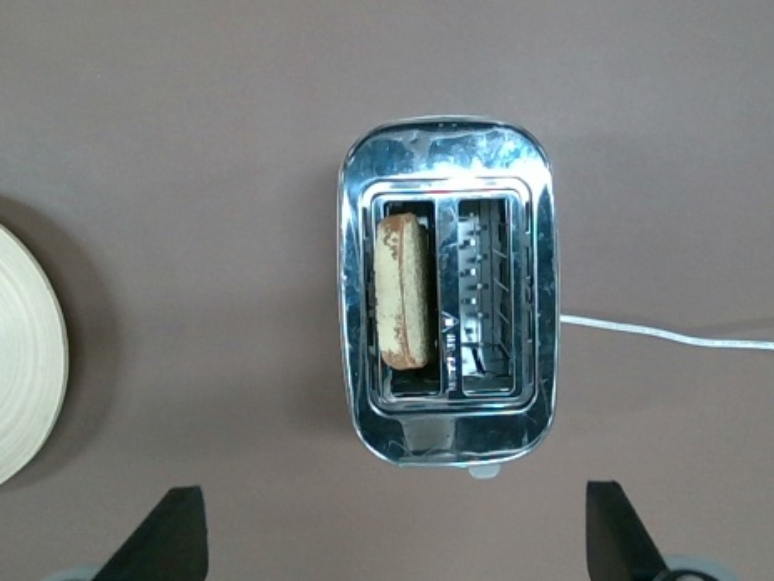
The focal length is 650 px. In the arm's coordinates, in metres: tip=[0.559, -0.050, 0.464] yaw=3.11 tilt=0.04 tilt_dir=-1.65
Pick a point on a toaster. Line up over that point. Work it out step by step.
Toaster: at (446, 166)
Where the gripper would land: (419, 313)
Offset right in the image ≈ 0.020 m
Offset up in the image ≈ 0.102 m
Image right, in the arm's axes = (cos(yaw), sin(yaw)) = (cos(3.11), sin(3.11)) = (-1.000, 0.032)
Image up, in the arm's axes = (-sin(yaw), cos(yaw)) = (-0.032, -1.000)
Move = offset right × image right + offset up × image up = 0.020 × (-1.000, 0.032) + 0.102 × (-0.032, -1.000) = (-0.023, -0.101) m
Goal = tip + move = (0.559, -0.050) + (-0.023, -0.101) = (0.536, -0.151) m
Length of the move = √((-0.023)² + (-0.101)²) = 0.104 m
Lined up already (within 0.02 m)? 0.104 ≥ 0.02, so no
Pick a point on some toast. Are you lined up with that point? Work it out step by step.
Toast: at (404, 296)
Where the gripper would land: (419, 313)
Offset right in the image ≈ -0.009 m
Offset up in the image ≈ 0.014 m
Image right, in the arm's axes = (cos(yaw), sin(yaw)) = (cos(3.11), sin(3.11)) = (-1.000, 0.032)
Image up, in the arm's axes = (-sin(yaw), cos(yaw)) = (-0.032, -1.000)
Move = offset right × image right + offset up × image up = -0.009 × (-1.000, 0.032) + 0.014 × (-0.032, -1.000) = (0.009, -0.014) m
Goal = tip + move = (0.559, -0.050) + (0.009, -0.014) = (0.568, -0.064) m
Length of the move = √(0.009² + (-0.014)²) = 0.017 m
Lined up (within 0.02 m)? 0.017 < 0.02, so yes
